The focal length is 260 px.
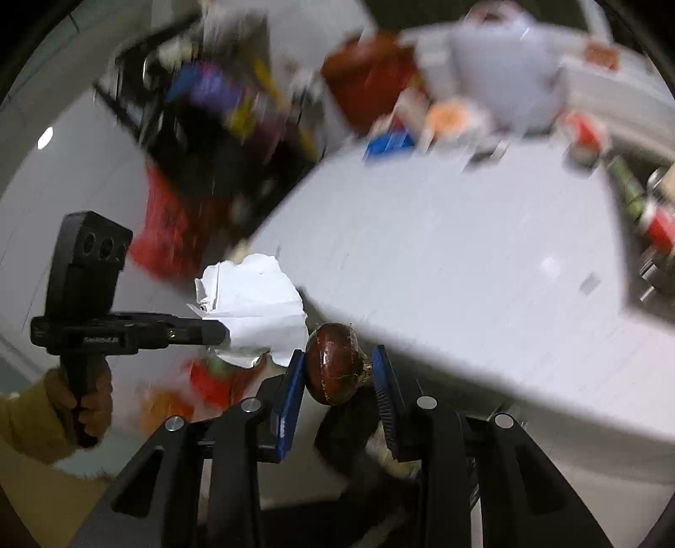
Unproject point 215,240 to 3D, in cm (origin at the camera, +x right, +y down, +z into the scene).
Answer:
(-58.7, -24.8, 111.0)

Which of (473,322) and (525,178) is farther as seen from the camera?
(525,178)

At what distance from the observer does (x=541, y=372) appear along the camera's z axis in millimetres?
141

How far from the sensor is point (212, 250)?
111.3 cm

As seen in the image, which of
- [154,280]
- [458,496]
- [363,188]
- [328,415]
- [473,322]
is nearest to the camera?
[458,496]

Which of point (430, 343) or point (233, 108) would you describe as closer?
point (430, 343)

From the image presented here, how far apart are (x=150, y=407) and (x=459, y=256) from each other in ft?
5.19

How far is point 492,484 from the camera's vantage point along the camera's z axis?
0.06 metres

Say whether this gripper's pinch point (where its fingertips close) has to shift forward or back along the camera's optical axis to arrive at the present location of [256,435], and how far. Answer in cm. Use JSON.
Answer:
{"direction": "back", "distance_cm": 5.8}

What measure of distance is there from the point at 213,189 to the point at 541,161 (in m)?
0.73

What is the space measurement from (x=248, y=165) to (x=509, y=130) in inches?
21.93

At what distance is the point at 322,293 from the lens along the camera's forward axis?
0.28m

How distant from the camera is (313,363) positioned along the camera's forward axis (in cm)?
12.9

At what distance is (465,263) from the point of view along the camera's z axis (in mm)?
223

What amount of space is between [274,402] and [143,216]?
1.21m

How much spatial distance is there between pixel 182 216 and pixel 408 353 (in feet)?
3.65

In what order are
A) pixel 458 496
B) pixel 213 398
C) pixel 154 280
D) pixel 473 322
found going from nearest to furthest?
pixel 458 496 < pixel 473 322 < pixel 154 280 < pixel 213 398

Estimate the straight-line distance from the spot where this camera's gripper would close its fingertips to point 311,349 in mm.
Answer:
17

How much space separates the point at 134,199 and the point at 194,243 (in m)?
0.38

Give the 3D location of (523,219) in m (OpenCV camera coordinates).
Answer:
(0.194, -0.077, 0.216)

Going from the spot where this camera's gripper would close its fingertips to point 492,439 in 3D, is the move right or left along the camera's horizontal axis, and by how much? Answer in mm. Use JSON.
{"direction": "right", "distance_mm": 52}

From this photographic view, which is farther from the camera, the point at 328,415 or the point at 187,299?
the point at 187,299

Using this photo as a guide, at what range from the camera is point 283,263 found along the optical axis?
351 mm

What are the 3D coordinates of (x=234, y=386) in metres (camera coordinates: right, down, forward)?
(-0.569, 0.505, 1.252)

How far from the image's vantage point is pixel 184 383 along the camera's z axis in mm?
1237

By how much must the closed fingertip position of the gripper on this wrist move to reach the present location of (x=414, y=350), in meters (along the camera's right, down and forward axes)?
(0.060, 0.011, 0.074)

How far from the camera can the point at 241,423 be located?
7.1cm
